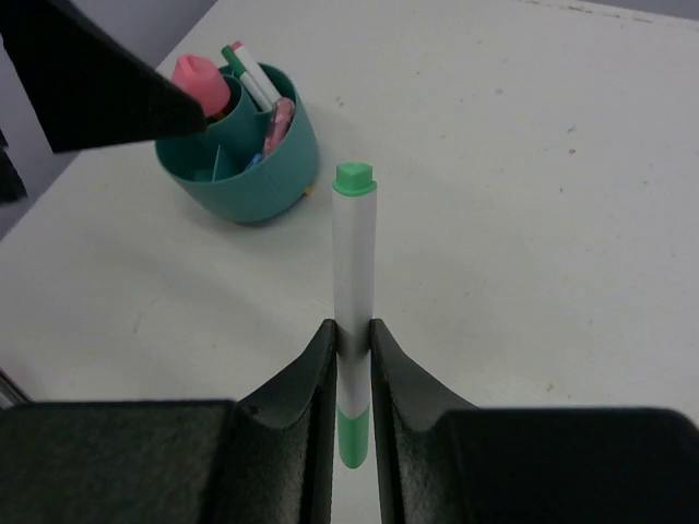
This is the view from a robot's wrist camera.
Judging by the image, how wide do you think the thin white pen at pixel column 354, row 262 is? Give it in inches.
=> 0.5in
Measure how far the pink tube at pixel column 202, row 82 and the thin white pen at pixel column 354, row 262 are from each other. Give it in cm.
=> 29.2cm
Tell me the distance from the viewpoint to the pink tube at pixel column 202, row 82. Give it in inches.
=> 13.6in
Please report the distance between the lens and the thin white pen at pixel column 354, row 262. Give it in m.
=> 0.128m
